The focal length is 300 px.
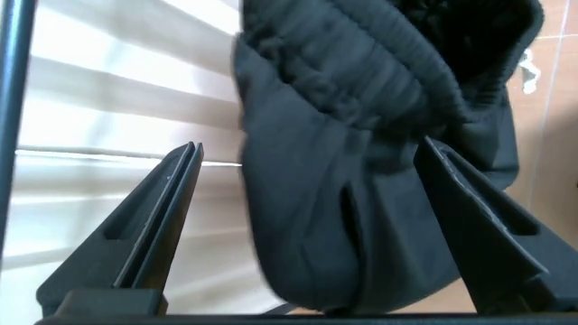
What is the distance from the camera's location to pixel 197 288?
1007 millimetres

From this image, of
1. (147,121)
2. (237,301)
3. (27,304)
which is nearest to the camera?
(27,304)

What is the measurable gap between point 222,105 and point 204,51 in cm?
18.0

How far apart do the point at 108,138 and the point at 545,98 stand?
51.90 inches

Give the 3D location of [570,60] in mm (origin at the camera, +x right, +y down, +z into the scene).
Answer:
(882, -324, 906)

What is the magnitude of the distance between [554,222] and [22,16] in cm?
133.8

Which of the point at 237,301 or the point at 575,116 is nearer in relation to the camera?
the point at 575,116

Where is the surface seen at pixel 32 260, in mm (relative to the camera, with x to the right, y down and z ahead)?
(-560, 212, 638)

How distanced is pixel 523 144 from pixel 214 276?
1151 mm

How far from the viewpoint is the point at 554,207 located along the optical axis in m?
0.905

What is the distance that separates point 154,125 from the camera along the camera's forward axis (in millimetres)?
839

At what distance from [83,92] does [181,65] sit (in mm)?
277

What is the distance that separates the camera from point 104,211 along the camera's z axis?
74.2 cm

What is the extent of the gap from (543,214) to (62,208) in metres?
1.355

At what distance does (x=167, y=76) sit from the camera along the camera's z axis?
0.848 metres

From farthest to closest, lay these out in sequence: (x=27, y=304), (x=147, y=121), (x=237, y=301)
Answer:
(x=237, y=301) → (x=147, y=121) → (x=27, y=304)

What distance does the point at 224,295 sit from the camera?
111.3 centimetres

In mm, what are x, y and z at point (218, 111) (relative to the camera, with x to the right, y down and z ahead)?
(-234, -178, 995)

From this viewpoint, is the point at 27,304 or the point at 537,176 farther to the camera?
the point at 537,176

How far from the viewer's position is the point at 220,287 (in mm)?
1095

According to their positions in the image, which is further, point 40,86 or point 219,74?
point 219,74

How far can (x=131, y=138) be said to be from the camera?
0.795 metres

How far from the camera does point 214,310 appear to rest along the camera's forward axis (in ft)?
3.497
